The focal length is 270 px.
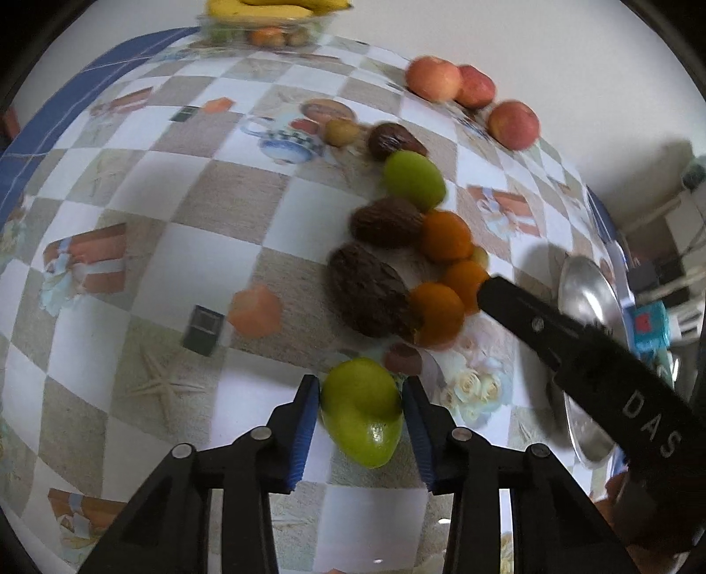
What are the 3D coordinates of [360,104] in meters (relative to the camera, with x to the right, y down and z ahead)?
(0.003, -0.202, 0.210)

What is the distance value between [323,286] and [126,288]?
0.122 metres

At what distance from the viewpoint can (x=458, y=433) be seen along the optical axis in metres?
0.074

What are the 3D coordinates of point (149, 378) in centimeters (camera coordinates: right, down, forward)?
(-11.1, 3.6, 11.1)

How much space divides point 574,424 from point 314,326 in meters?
0.278

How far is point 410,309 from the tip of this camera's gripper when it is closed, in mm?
45

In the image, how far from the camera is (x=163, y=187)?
0.138 m

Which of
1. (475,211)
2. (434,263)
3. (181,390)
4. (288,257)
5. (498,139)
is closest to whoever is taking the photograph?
(181,390)

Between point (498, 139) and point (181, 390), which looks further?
point (498, 139)

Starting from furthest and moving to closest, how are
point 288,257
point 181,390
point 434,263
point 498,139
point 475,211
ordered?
point 498,139 → point 475,211 → point 434,263 → point 288,257 → point 181,390

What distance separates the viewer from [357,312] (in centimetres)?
13.3

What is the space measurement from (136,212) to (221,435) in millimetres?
152

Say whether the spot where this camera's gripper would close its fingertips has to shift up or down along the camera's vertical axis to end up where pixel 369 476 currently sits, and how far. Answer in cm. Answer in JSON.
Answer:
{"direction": "down", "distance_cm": 5.9}

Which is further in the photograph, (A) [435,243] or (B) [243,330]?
(A) [435,243]

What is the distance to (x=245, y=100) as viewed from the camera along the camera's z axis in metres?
0.176

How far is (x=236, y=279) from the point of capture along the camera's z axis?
0.459ft

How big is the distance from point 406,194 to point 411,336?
95 millimetres

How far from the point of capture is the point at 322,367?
0.142m

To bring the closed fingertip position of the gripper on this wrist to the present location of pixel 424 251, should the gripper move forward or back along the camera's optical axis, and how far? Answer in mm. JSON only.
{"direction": "forward", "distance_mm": 40}

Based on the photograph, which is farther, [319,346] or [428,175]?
[428,175]

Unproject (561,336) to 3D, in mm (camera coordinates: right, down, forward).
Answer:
(73, 9, 77)

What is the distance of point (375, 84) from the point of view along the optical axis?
0.766ft

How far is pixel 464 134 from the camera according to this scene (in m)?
0.246

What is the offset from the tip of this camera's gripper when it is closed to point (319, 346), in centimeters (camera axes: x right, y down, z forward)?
(-2.0, -1.5, 1.4)

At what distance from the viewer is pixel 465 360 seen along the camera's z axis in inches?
6.74

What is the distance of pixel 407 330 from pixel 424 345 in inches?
0.71

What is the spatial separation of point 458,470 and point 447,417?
2.4cm
